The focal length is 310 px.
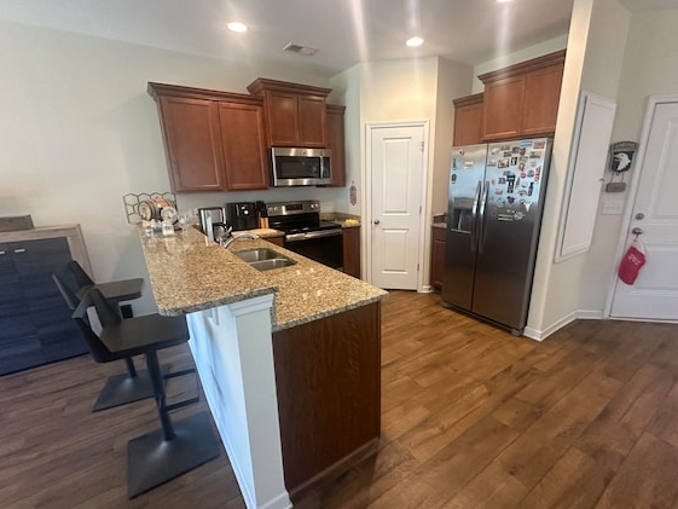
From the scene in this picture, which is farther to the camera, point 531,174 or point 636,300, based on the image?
point 636,300

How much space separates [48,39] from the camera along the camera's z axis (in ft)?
9.31

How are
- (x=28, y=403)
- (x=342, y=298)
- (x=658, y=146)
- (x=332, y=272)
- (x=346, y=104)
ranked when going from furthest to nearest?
(x=346, y=104)
(x=658, y=146)
(x=28, y=403)
(x=332, y=272)
(x=342, y=298)

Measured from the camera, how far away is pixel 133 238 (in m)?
3.37

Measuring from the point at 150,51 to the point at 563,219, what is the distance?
4185 mm

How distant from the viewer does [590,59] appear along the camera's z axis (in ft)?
7.69

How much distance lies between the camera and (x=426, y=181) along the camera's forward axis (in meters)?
3.79

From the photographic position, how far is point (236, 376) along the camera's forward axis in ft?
4.18

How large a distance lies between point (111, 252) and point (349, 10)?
317 centimetres

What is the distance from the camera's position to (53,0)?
7.87 feet

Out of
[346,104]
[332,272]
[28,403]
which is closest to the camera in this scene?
[332,272]

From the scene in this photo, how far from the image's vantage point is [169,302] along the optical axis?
1027 mm

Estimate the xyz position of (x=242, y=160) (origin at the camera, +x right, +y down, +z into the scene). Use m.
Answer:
(-1.06, -1.04, 3.52)

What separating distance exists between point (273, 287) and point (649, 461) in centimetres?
216

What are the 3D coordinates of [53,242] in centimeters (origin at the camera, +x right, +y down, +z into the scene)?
(-229, -9, 261)

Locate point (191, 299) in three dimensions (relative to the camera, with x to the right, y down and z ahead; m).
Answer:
(-0.49, 0.15, 1.06)

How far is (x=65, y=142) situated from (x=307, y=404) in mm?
3307

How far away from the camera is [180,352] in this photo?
289 centimetres

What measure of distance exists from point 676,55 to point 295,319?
383cm

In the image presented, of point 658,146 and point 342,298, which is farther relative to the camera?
point 658,146

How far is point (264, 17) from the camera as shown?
265 cm

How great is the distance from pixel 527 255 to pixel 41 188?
4.38 metres
